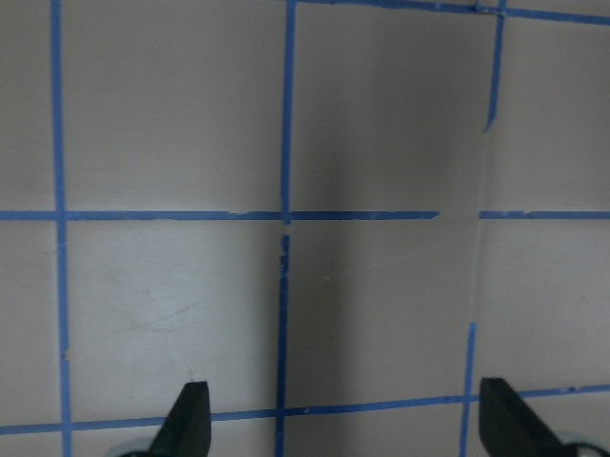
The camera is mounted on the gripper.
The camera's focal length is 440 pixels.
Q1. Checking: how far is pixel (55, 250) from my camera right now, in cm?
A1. Approx. 43.9 centimeters

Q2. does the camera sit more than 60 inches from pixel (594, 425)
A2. Nope

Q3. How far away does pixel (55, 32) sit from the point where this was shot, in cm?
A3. Approx. 41.5 centimeters

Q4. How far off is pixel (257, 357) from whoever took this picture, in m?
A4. Approx. 0.527 meters

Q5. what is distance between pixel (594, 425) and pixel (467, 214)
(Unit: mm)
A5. Approx. 344 millimeters

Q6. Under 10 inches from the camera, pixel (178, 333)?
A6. Nope

